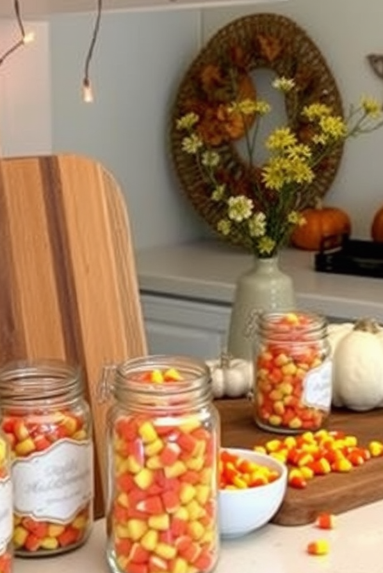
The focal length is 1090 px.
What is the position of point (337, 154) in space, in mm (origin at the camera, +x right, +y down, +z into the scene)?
(380, -345, 2850)

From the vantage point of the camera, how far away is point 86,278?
1230mm

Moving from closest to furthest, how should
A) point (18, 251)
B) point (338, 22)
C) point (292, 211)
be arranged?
point (18, 251), point (292, 211), point (338, 22)

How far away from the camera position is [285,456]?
1.23m

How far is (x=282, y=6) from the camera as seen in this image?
2944 mm

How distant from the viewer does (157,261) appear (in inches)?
107

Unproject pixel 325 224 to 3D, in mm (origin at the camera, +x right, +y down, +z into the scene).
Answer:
(343, -161, 2811)

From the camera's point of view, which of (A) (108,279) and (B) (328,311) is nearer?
(A) (108,279)

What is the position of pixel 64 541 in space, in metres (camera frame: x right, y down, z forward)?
(-0.12, 0.24, 1.06)

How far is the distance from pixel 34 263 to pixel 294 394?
0.36 m

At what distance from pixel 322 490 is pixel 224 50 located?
76.0 inches

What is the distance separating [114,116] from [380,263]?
0.78m

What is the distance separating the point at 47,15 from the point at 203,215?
1.43 metres

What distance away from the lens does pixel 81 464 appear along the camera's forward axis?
106 centimetres

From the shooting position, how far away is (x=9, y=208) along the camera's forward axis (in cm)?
116

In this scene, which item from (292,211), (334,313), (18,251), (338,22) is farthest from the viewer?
(338,22)

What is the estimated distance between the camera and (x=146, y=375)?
104cm

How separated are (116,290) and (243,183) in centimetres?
160

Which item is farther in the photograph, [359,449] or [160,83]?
[160,83]

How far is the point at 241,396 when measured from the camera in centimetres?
149

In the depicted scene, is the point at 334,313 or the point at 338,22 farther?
the point at 338,22

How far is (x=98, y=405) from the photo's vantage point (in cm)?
122

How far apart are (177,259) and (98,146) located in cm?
35
